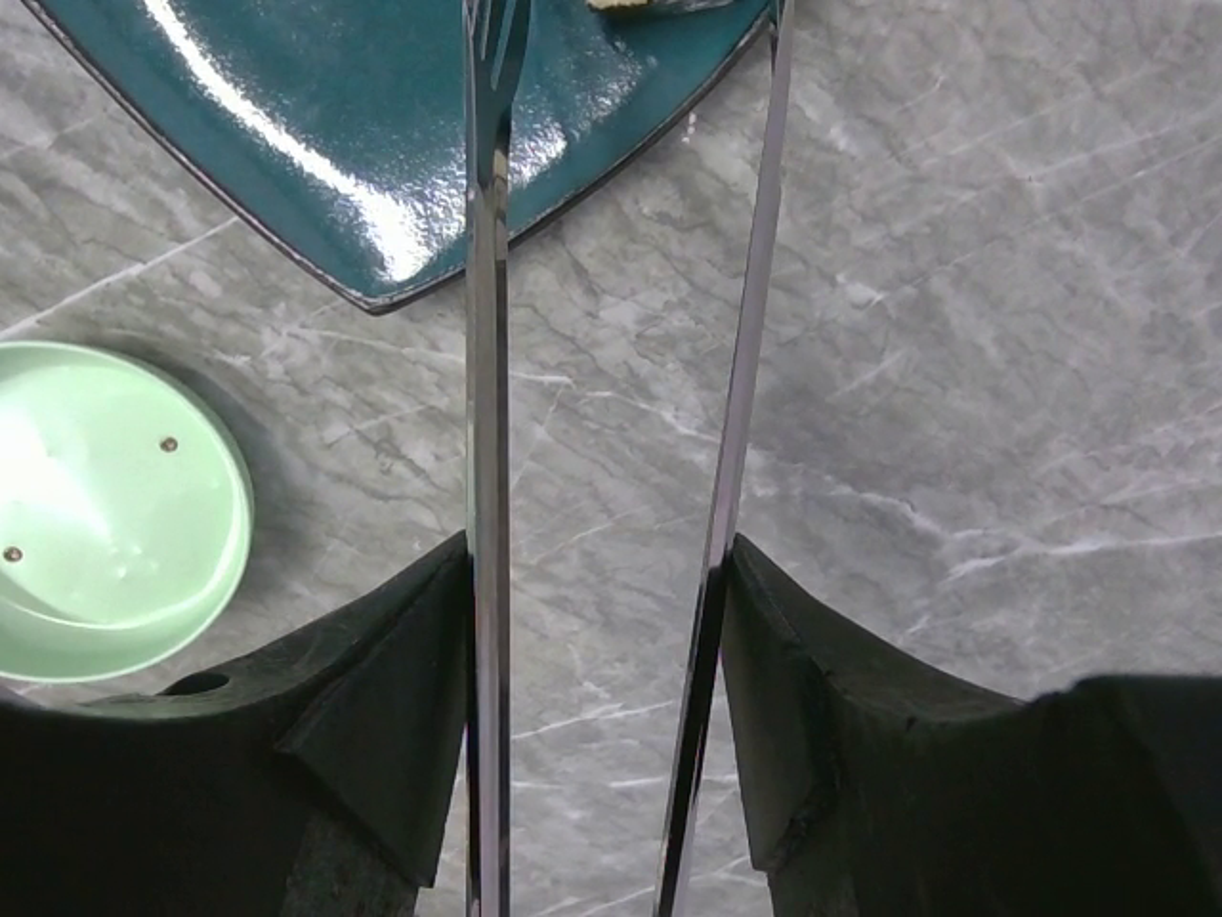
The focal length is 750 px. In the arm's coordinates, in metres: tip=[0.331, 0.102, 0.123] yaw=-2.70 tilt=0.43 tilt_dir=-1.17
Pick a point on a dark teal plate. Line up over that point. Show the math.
Dark teal plate: pixel (316, 109)
Spot straight below the gripper: (605, 364)
Error right in the picture ≈ -0.077 m
Error up in the picture ≈ 0.078 m
Picture right, in the arm's axes = (cos(yaw), sin(yaw)) = (cos(-2.70), sin(-2.70)) = (-0.904, -0.427)
Picture up, in the arm's axes = (-sin(yaw), cos(yaw)) = (0.427, -0.904)
Move = error right × picture right + error up × picture up = -0.077 × (-0.904, -0.427) + 0.078 × (0.427, -0.904) = (0.103, -0.038) m
Goal = tip + move = (0.331, 0.102) + (0.103, -0.038) = (0.434, 0.064) m
Length of the move = √(0.103² + (-0.038)²) = 0.110 m
Lined up before moving (within 0.02 m)? 0.110 ≥ 0.02, so no
